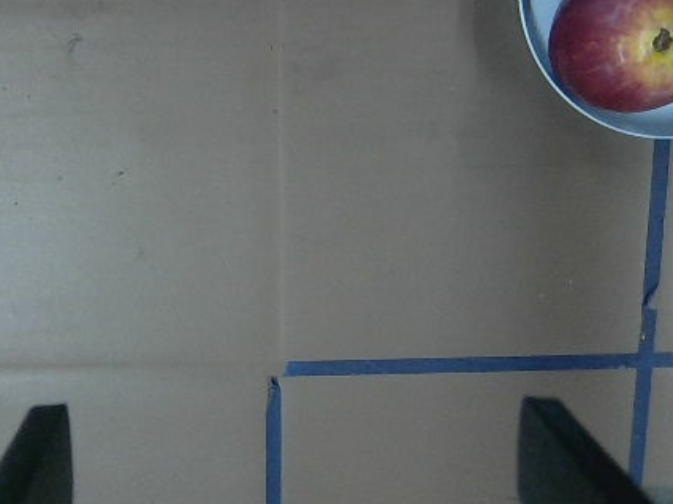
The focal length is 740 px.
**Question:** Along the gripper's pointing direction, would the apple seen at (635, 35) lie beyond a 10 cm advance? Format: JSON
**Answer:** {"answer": true}

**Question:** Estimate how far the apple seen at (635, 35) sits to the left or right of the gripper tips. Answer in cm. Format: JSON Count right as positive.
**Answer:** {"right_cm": 18.5}

